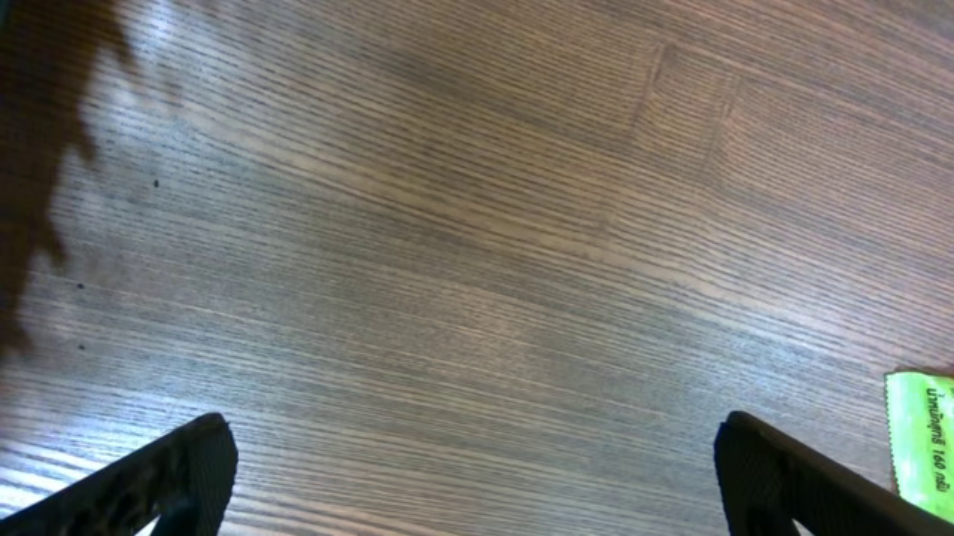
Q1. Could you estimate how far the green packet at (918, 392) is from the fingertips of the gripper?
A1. 24.5 centimeters away.

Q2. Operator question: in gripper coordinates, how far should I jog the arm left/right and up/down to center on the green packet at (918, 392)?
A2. Move 20.7 centimeters right and 7.8 centimeters down.

